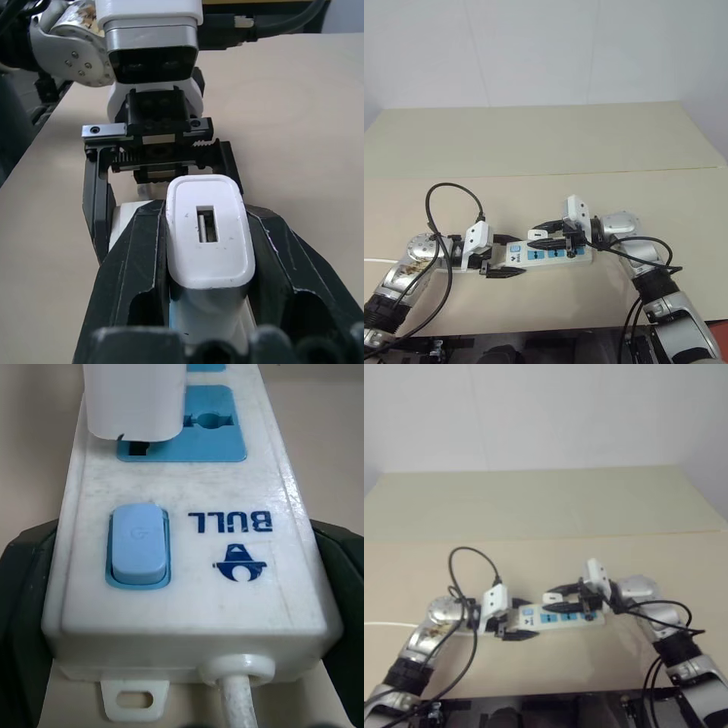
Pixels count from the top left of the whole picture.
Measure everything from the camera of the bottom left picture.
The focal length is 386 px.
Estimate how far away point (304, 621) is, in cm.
7.1
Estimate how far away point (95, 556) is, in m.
0.079
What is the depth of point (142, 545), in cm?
7.7
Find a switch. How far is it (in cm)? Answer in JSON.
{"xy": [138, 546], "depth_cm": 7.7}
